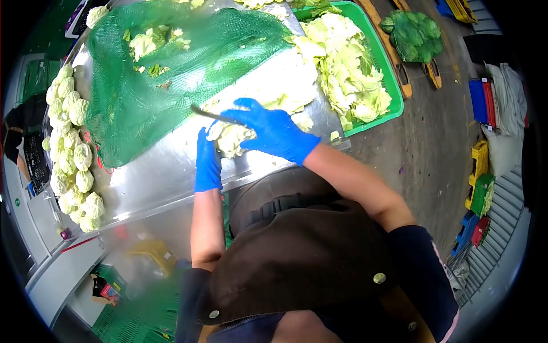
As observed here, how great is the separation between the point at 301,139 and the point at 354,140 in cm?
107.6

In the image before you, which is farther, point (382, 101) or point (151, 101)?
point (382, 101)

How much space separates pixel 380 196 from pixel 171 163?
1.861 feet

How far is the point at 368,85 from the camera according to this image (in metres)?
0.467

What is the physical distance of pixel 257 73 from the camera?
42.9 centimetres

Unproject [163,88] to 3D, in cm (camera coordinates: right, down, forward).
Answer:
(-31.8, -24.3, 42.9)

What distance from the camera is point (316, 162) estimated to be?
29.4 centimetres

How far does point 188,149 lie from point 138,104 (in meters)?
0.215

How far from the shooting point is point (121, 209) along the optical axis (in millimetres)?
613

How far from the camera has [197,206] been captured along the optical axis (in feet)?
1.116

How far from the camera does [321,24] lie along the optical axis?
21.34 inches

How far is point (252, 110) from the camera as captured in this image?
304 millimetres

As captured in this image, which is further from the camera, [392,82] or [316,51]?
[392,82]

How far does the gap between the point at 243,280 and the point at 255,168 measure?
34.1 centimetres

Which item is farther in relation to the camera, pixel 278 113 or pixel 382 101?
pixel 382 101

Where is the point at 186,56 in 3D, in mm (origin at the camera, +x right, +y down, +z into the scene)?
(-240, -326, 400)

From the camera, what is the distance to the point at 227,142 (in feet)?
1.177

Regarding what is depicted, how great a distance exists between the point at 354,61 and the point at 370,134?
90.0 centimetres

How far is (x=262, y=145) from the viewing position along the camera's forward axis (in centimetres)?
31.4

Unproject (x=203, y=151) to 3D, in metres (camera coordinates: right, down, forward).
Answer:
(-0.131, -0.032, 0.340)

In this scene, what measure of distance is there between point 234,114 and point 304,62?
0.794ft

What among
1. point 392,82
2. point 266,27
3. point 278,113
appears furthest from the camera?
point 392,82

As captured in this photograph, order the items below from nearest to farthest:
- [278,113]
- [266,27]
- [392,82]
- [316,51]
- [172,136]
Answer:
[278,113], [266,27], [316,51], [172,136], [392,82]
